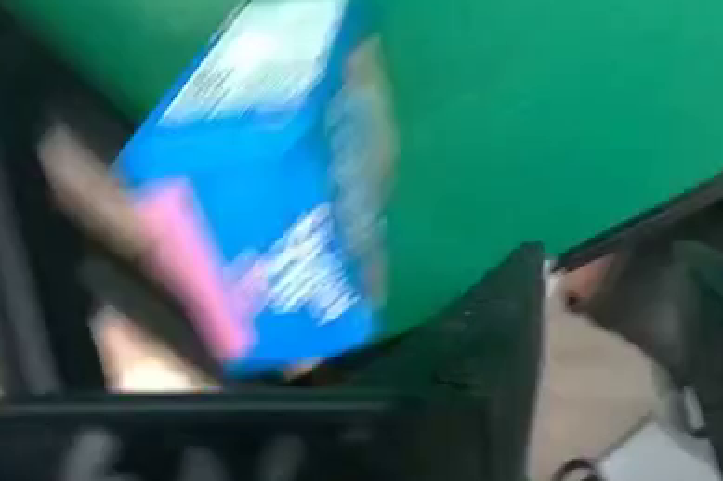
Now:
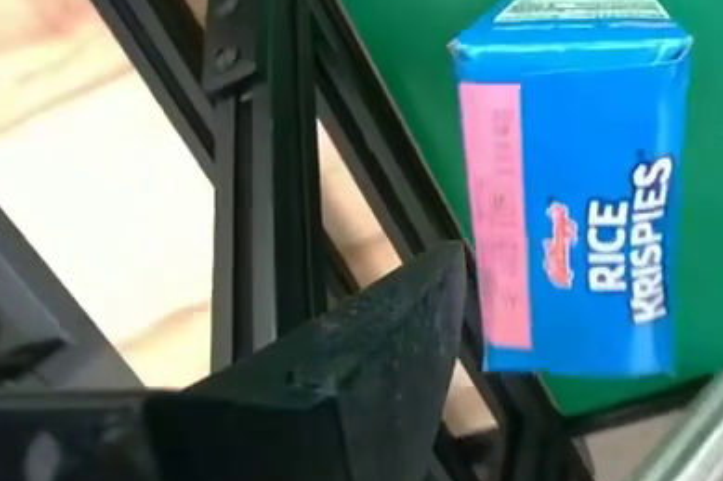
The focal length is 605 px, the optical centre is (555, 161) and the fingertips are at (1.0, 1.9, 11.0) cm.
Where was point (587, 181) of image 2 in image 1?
[265, 231]
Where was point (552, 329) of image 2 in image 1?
[275, 336]
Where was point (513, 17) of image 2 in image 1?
[180, 111]
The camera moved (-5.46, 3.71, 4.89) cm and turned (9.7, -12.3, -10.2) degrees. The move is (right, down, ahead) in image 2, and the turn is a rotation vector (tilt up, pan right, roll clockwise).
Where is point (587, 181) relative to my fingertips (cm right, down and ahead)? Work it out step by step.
Same point in image 1: (265, 231)
Lens distortion: small
Corrected for the turn = (265, 231) rotated by (-9.7, 12.3, 10.2) degrees = (390, 289)
Disparity in x = 390 - 587 = -197 px
Pixels from centre = 390 - 555 = -165 px
Depth = (focal length * move right - pixels from centre * move ahead) / disparity = (605 * (-5.46) - (-165) * 4.89) / (-197) = (-3303.3 - (-806.85)) / (-197) = -2496.45 / (-197) = 12.7 cm
Right of the camera = (x - centre x) * depth / focal length = (587 - 555) * 12.7 / 605 = 0.7 cm
Down from the camera = (y - centre y) * depth / focal length = (181 - 161) * 12.7 / 605 = 0.4 cm
Offset = (right, down, depth) - fingertips = (0.7, 0.4, 12.7) - (1.0, 1.9, 11.0) = (-0.3, -1.5, 1.7) cm
Between the fingers? no
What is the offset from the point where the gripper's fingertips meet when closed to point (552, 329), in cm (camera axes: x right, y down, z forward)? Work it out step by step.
Same point in image 1: (275, 336)
Lens distortion: small
Corrected for the turn = (275, 336) rotated by (-9.7, 12.3, 10.2) degrees = (375, 393)
Disparity in x = 375 - 552 = -177 px
Pixels from centre = 375 - 555 = -180 px
Depth = (focal length * move right - pixels from centre * move ahead) / disparity = (605 * (-5.46) - (-180) * 4.89) / (-177) = (-3303.3 - (-880.2)) / (-177) = -2423.1 / (-177) = 13.7 cm
Right of the camera = (x - centre x) * depth / focal length = (552 - 555) * 13.7 / 605 = -0.1 cm
Down from the camera = (y - centre y) * depth / focal length = (329 - 161) * 13.7 / 605 = 3.8 cm
Offset = (right, down, depth) - fingertips = (-0.1, 3.8, 13.7) - (1.0, 1.9, 11.0) = (-1.1, 1.9, 2.7) cm
Between the fingers? no
